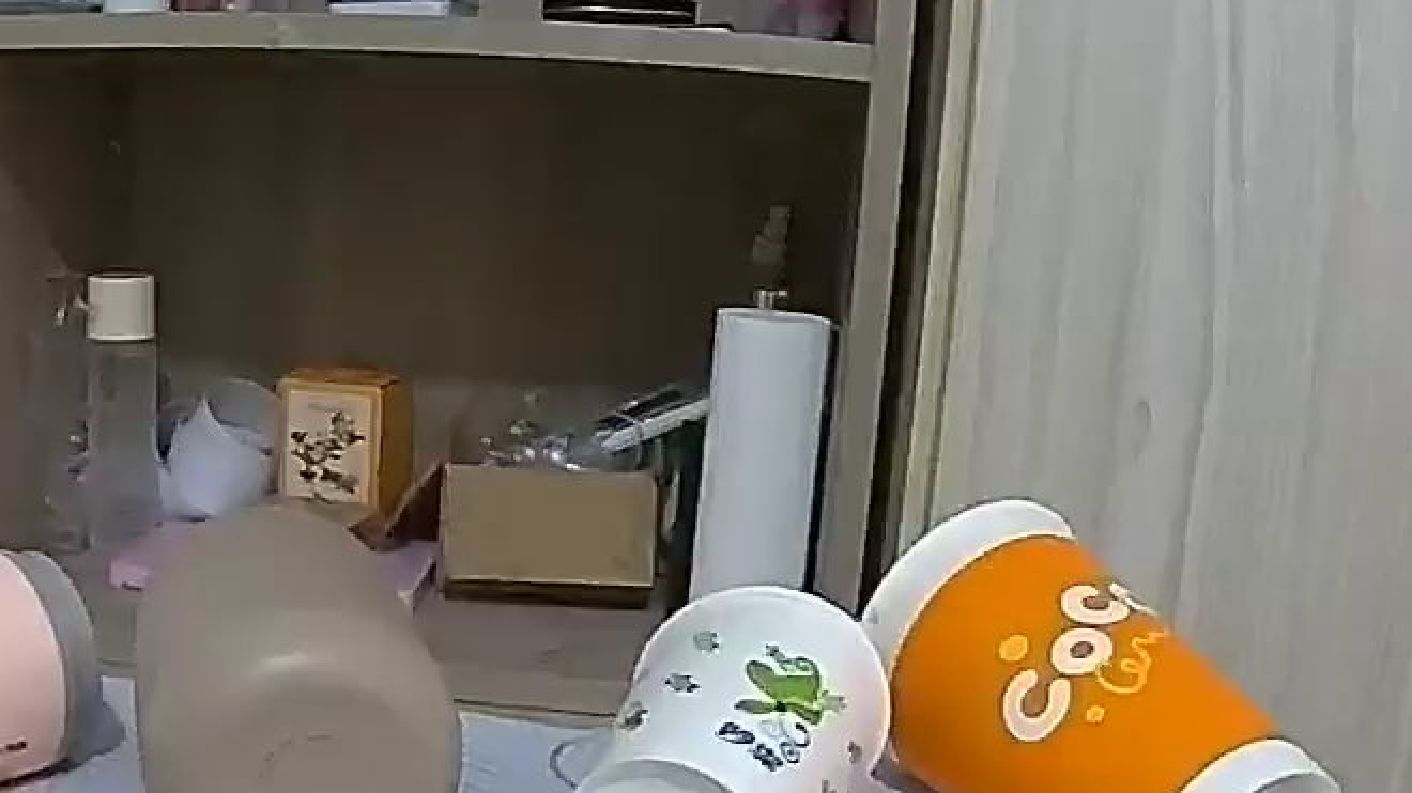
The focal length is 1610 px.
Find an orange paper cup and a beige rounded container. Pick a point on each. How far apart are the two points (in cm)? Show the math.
Orange paper cup: pixel (1049, 702), depth ≈ 39.4 cm
Beige rounded container: pixel (300, 729), depth ≈ 34.2 cm
Difference in the image plane ≈ 17.7 cm
Depth difference = 39.4 - 34.2 = 5.2 cm
Straight-line distance = √(difference in the image plane² + depth difference²) = √(17.7² + 5.2²) = 18.4 cm
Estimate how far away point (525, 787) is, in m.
0.44
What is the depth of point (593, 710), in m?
0.74
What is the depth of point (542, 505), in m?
0.85
